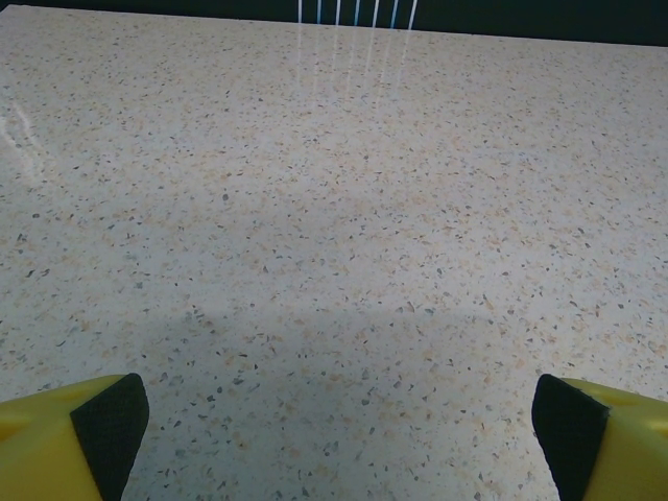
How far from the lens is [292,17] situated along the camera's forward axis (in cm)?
39.4

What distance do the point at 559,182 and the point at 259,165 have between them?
0.651 feet

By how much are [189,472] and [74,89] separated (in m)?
0.281

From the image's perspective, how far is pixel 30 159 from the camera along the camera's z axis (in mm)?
243

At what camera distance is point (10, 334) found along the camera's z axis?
173 millimetres

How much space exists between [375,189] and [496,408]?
138 millimetres

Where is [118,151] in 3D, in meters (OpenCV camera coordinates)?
(-0.135, -0.061, 0.252)

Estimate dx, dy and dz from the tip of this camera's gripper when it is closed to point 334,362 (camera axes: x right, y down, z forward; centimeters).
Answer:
(-0.1, 1.5, 8.4)

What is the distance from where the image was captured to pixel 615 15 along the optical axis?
409 mm

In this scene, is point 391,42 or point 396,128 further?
point 391,42

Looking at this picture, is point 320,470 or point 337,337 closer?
point 320,470

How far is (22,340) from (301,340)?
119mm

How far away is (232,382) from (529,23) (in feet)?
1.468

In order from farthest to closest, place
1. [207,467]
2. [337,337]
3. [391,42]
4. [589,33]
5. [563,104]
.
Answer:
1. [589,33]
2. [391,42]
3. [563,104]
4. [337,337]
5. [207,467]

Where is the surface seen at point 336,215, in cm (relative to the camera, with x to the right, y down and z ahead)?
(0.2, -2.0, 23.3)

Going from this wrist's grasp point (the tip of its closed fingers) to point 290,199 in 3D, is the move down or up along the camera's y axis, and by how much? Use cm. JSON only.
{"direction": "up", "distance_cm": 6.3}

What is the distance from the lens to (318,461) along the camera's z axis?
0.498ft

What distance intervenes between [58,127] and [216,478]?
9.58 inches

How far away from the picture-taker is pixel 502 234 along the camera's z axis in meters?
0.234

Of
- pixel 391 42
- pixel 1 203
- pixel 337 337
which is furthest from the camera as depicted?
pixel 391 42

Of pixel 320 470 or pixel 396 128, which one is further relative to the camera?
pixel 396 128

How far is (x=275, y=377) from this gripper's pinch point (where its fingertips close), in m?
0.084

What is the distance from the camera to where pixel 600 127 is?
0.317 metres

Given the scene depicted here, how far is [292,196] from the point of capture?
239 millimetres

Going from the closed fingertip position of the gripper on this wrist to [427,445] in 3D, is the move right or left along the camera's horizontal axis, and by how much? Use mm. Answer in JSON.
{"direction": "right", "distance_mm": 35}

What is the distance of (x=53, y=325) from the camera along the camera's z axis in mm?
177

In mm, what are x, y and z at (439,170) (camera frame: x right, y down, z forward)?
(69, -52, 266)
